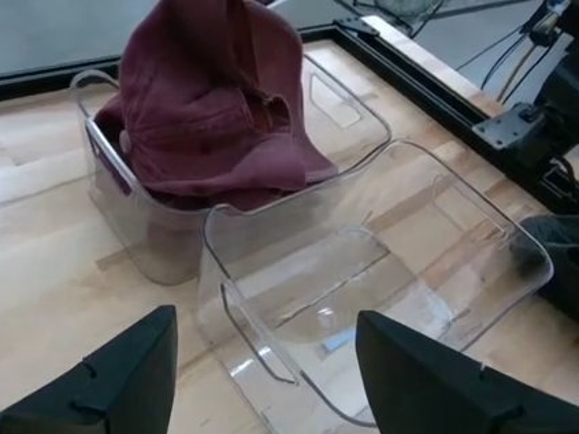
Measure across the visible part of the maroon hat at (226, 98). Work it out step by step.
Actual size ≈ 17.7 cm
Edges: (105, 132), (299, 78)
Size in pixels = √((299 - 105)² + (132 - 78)²) = 201 px
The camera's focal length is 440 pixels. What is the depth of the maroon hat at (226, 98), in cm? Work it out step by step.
Depth = focal length · actual size / size in pixels = 440 · 17.7 / 201 = 38.7 cm
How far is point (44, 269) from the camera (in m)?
0.361
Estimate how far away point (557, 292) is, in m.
0.453
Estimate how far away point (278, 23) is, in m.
0.361
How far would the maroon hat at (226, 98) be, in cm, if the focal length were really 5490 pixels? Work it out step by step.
Depth = focal length · actual size / size in pixels = 5490 · 17.7 / 201 = 483.4 cm
